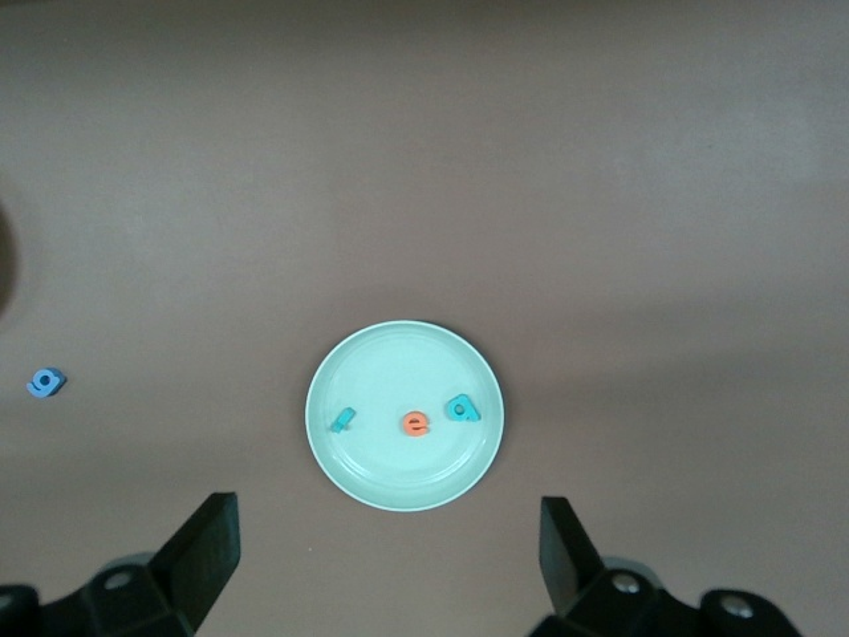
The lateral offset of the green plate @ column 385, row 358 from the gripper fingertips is 2.9 cm left.
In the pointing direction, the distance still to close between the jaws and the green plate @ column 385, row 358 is 36.1 cm.
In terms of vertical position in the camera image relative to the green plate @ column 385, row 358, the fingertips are further down.
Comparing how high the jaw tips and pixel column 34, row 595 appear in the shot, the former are higher.
